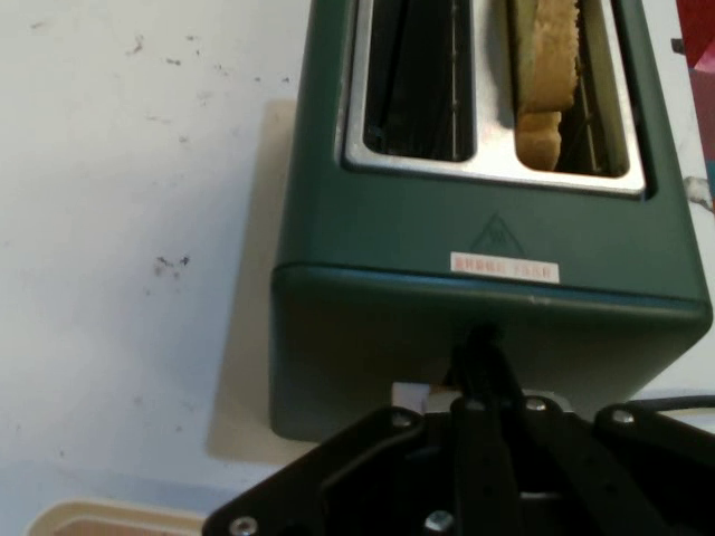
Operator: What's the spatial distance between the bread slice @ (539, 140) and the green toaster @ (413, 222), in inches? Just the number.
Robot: 2
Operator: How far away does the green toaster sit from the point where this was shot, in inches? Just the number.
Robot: 7
